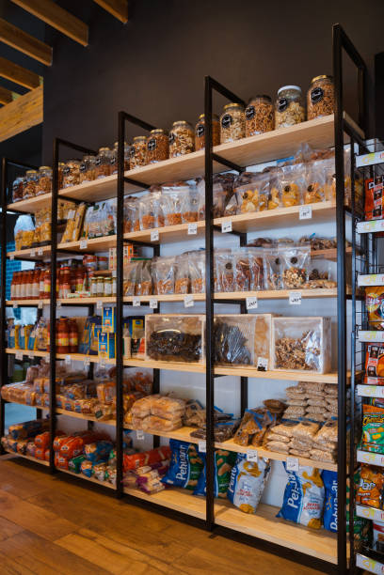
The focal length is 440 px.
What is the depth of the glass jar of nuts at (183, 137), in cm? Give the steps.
Opposite edges: (181, 120), (181, 156)
Physical span ≈ 22.7 cm
Span in pixels = 156 − 120 = 36 px
Distance from the camera = focal length × physical span / span in pixels = 440 × 22.7 / 36 = 277.4 cm
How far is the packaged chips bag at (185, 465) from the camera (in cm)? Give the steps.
Opposite edges: (188, 442), (179, 488)
Physical span ≈ 30.5 cm
Span in pixels = √((188 − 179)² + (488 − 442)²) = 47 px
Distance from the camera = focal length × physical span / span in pixels = 440 × 30.5 / 47 = 285.5 cm
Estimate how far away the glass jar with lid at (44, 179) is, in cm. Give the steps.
Opposite edges: (44, 166), (42, 194)
Physical span ≈ 24.9 cm
Span in pixels = √((44 − 42)² + (194 − 166)²) = 28 px
Distance from the camera = focal length × physical span / span in pixels = 440 × 24.9 / 28 = 391.3 cm
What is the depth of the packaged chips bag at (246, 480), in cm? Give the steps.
Opposite edges: (256, 456), (240, 511)
Physical span ≈ 32.4 cm
Span in pixels = √((256 − 240)² + (511 − 456)²) = 57 px
Distance from the camera = focal length × physical span / span in pixels = 440 × 32.4 / 57 = 250.1 cm
